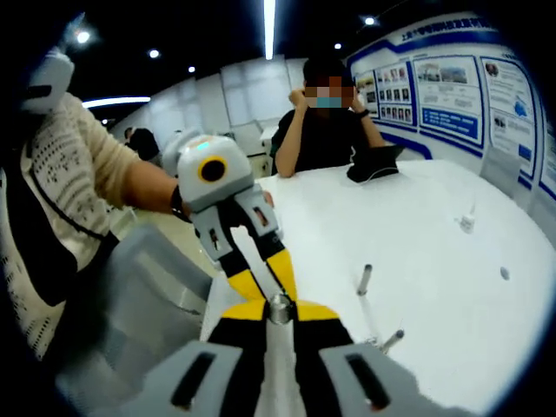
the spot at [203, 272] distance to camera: 30 cm.
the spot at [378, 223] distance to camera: 37 cm.
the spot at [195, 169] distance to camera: 14 cm.
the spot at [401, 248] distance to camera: 29 cm.
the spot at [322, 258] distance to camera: 32 cm.
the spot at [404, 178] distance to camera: 55 cm.
